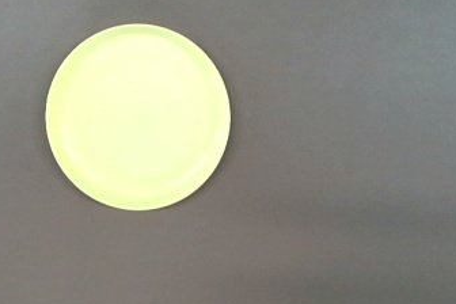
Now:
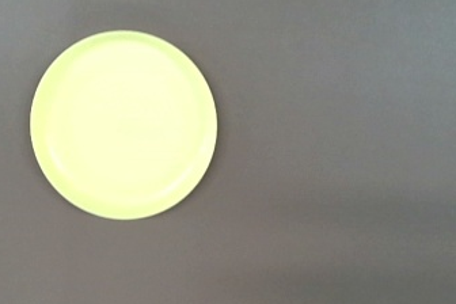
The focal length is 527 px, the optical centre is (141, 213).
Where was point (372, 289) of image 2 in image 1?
[379, 285]
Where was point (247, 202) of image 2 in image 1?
[258, 196]
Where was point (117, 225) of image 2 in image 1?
[128, 216]
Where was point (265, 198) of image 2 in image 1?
[275, 193]
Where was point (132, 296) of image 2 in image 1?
[141, 287]
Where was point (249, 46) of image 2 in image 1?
[263, 42]
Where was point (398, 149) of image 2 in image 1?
[408, 147]
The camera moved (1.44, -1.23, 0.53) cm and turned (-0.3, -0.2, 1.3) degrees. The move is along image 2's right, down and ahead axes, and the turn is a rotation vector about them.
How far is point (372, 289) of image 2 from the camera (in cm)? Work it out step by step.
In image 1: (379, 285)
Lens distortion: small
Corrected for the turn = (379, 285) rotated by (0.3, 0.2, -1.3) degrees = (383, 277)
Disparity in y = 277 − 289 = -12 px
Pixels from centre = 277 − 213 = 64 px
Depth = (focal length × move down − pixels from centre × move ahead) ÷ disparity = (527 × (-1.23) − 64 × 0.53) ÷ (-12) = (-648.21 − 33.92) ÷ (-12) = -682.13 ÷ (-12) = 56.8 cm
